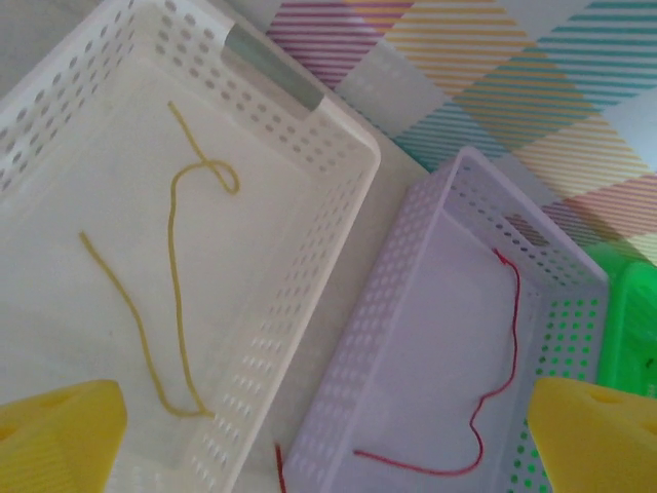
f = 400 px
**Question:** The white basket near (348, 144) closer than 0.2 metres to the fingertips?
(A) No
(B) Yes
**Answer:** A

**Question:** Fingertips to the purple basket near (411, 236), what's the distance?
(A) 0.14 metres
(B) 1.09 metres
(C) 0.28 metres
(D) 0.55 metres
**Answer:** C

